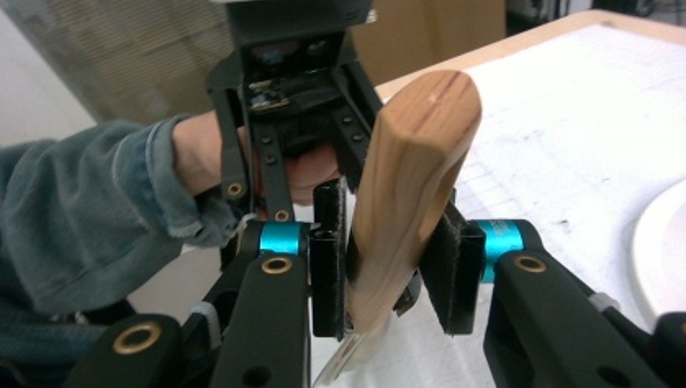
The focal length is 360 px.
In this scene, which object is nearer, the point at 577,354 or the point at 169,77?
the point at 577,354

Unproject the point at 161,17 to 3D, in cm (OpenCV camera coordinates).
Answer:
(-114.5, -111.4, 222.7)

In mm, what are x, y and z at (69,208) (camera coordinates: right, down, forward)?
(-214, 12, 277)

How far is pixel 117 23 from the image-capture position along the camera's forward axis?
2210 millimetres

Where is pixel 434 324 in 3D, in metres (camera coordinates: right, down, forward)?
(0.059, 0.084, 0.229)

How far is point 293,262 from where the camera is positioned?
2.74 inches

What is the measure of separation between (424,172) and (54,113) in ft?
9.743

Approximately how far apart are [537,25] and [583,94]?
6.008 ft

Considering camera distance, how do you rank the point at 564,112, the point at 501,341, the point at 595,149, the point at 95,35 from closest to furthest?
the point at 501,341 < the point at 595,149 < the point at 564,112 < the point at 95,35

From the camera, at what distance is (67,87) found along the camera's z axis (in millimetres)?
2351

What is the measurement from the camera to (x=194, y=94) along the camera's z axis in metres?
2.513

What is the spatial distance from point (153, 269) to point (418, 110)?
12.48 inches

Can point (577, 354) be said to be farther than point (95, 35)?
No

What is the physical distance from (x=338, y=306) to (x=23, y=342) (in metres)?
0.378

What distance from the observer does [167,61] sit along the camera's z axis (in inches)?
93.45

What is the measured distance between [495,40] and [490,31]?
0.172ft

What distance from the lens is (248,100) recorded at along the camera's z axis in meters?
0.154

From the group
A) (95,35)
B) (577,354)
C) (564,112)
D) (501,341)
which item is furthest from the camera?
(95,35)

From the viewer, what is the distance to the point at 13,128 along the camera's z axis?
2194 mm

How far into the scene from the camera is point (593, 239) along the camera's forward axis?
0.239m

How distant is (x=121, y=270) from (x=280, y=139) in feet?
0.769

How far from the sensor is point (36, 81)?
2.203 metres

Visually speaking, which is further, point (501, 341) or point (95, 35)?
point (95, 35)
